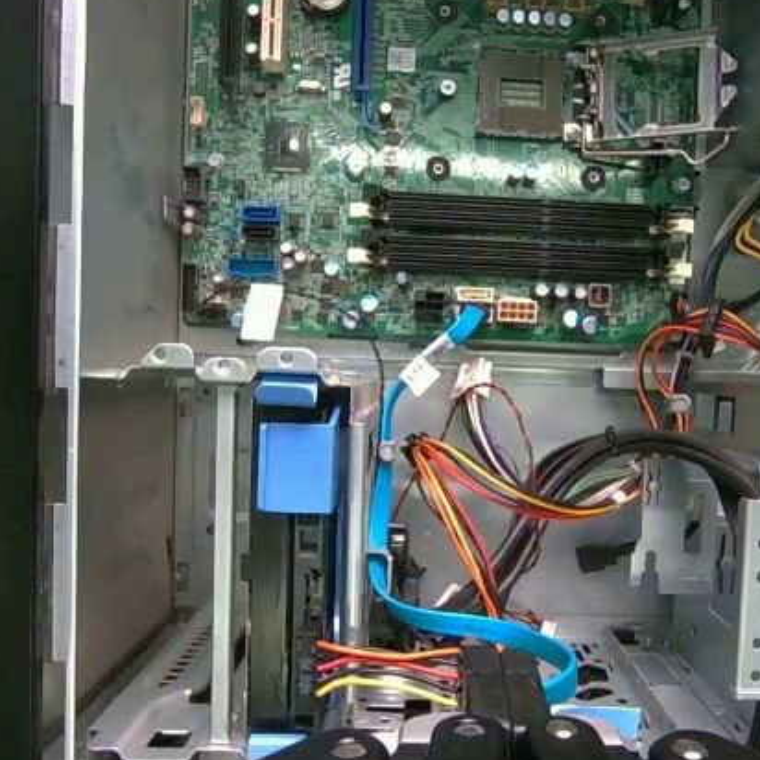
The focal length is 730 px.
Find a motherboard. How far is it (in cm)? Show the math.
Pixel: (427, 124)
Endpoints: (187, 131), (694, 146)
Size in the image = √((694 − 187)² + (146 − 131)²) = 507 px
Actual size ≈ 23.8 cm
Distance from the camera = focal length × actual size / size in the image = 730 × 23.8 / 507 = 34.3 cm
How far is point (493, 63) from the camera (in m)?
0.34
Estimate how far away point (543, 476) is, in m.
0.33
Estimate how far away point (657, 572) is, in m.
0.32
